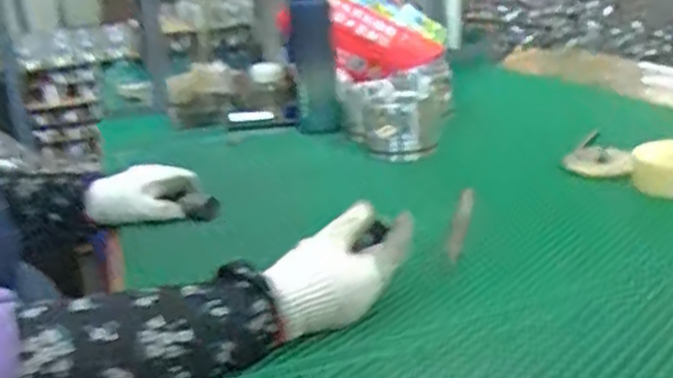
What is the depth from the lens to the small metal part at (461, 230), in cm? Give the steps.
Edge pixels: (470, 188), (449, 261)
Actual size across the line of sight ≈ 8.9 cm
Size in the image = √((470 − 449)² + (261 − 188)²) = 76 px
Focal length ≈ 730 px
Depth = focal length × actual size ÷ size in the image = 730 × 8.9 ÷ 76 = 85.5 cm
